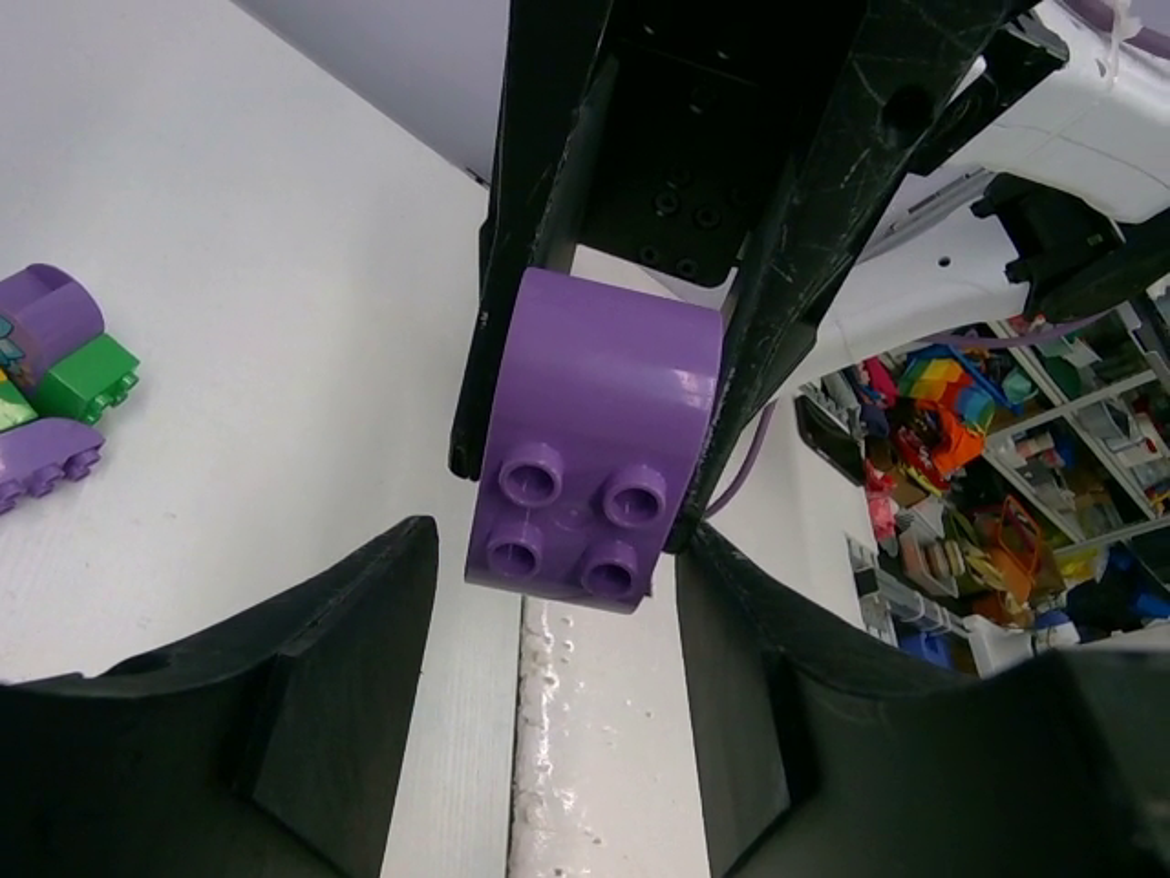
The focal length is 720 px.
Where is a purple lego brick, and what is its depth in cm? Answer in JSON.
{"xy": [607, 370], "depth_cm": 10.5}
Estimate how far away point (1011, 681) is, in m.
0.039
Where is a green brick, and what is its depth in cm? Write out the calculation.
Location: (92, 383)
Opposite edges: (46, 416), (127, 353)
Apparent span = √((127 - 46)² + (416 - 353)²) = 103 px
Real span ≈ 4.1 cm
Depth = focal length × real span / apparent span = 720 × 4.1 / 103 = 28.7 cm
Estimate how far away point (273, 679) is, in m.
0.073
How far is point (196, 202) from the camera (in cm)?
42.9
